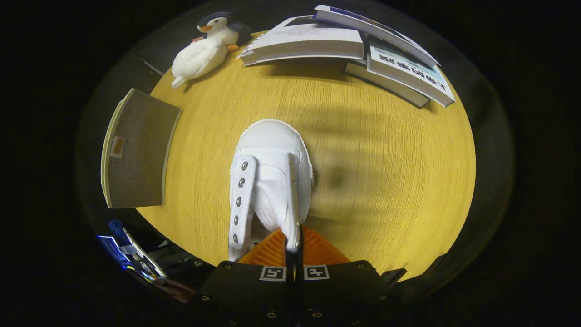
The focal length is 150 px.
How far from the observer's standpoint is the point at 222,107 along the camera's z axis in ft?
0.783

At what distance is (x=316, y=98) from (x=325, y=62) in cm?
11.1

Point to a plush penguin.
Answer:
(206, 45)

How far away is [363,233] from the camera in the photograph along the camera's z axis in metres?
0.186

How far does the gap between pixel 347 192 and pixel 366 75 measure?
227mm

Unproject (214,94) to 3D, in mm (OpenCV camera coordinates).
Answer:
(-172, -185, 247)

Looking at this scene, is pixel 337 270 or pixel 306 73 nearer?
pixel 337 270

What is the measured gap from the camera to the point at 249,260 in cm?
8.0

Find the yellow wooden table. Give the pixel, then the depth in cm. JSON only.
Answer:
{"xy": [386, 181], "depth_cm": 18.7}

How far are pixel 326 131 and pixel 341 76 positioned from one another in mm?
133

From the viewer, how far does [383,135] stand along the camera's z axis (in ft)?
0.627

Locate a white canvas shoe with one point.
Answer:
(271, 177)

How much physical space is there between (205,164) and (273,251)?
0.716ft

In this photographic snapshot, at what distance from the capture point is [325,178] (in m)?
0.202

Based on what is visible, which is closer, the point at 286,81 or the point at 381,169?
the point at 381,169

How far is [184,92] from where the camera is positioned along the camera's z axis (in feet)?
0.892

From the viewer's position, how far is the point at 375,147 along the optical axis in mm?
193

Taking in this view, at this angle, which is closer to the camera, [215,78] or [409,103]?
[409,103]

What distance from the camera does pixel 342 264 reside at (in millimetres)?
67

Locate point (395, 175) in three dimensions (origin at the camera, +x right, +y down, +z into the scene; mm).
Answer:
(150, 10, 185)
